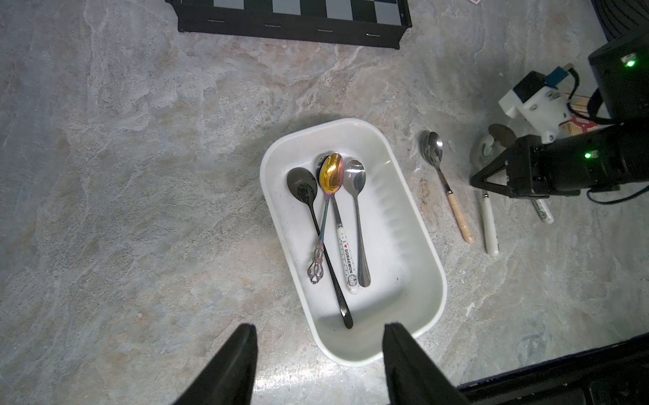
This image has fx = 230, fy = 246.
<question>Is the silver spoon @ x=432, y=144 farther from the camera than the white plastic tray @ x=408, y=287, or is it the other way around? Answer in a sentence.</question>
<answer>I think the silver spoon.</answer>
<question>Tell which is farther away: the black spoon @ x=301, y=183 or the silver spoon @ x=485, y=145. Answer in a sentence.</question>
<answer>It's the silver spoon.</answer>
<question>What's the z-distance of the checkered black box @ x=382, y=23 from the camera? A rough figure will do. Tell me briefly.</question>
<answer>Maybe 36 cm.</answer>
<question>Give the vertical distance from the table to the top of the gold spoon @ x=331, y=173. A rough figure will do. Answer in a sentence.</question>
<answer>It reaches 3 cm.</answer>
